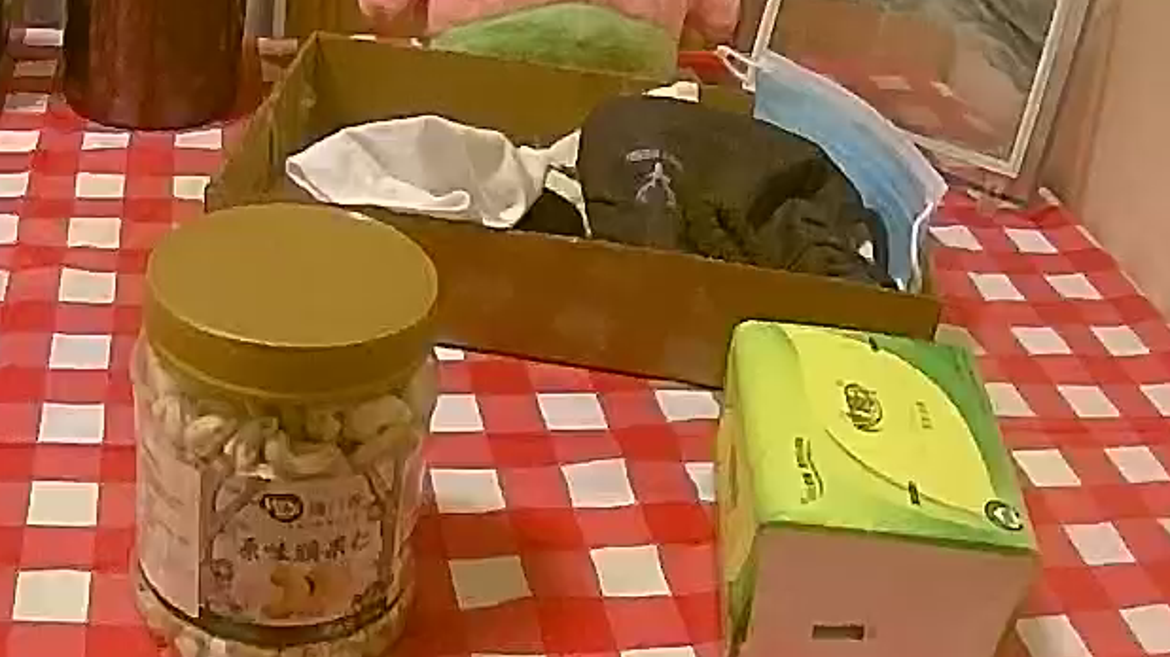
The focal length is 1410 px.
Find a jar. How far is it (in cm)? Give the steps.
Pixel: (284, 370)
Edge pixels: (137, 445), (423, 445)
Size in pixels = 423 − 137 = 286 px
Real size ≈ 9.1 cm
Depth = focal length × real size ÷ size in pixels = 1410 × 9.1 ÷ 286 = 44.9 cm
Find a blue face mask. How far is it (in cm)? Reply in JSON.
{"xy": [875, 156], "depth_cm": 68.8}
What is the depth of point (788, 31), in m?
0.876
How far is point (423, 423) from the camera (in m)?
0.454
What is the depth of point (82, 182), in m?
0.751
